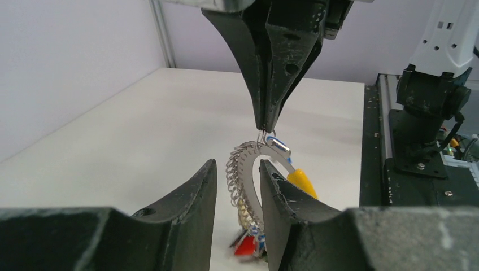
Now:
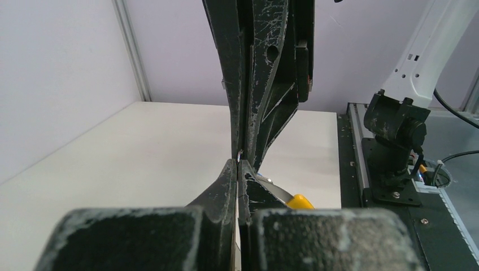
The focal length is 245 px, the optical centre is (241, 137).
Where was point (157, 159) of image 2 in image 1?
[179, 123]
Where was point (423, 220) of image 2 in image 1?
[447, 192]
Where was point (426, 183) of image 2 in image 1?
[455, 157]
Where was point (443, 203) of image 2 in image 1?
[472, 177]
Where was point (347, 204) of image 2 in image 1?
[367, 173]
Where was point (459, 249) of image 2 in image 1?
out of view
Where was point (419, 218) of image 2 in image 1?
[443, 190]
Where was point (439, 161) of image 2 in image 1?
[474, 136]
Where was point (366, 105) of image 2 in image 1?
[398, 77]
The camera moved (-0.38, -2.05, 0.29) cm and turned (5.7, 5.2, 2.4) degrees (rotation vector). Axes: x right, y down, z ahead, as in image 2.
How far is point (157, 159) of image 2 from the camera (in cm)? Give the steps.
Match in image 1: (179, 123)
Lens distortion: small
With the camera's turn undone = (179, 123) rotated by (-5.7, -5.2, -2.4) degrees = (155, 151)
Shift in y = 151 - 159 = -8 px, too small to triangulate
Estimated depth ≈ 56.3 cm
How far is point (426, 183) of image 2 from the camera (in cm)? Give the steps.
Match in image 1: (455, 157)
Lens distortion: small
With the camera's turn undone = (455, 157) rotated by (-5.7, -5.2, -2.4) degrees = (422, 171)
Shift in y = 171 - 183 = -12 px
Pixels from centre = 171 - 137 = 34 px
Depth = (focal length · move down - pixels from centre · move ahead) / shift = (245 · (-2.05) - 34 · 0.29) / (-12) = (-502.25 - 9.86) / (-12) = -512.11 / (-12) = 42.7 cm
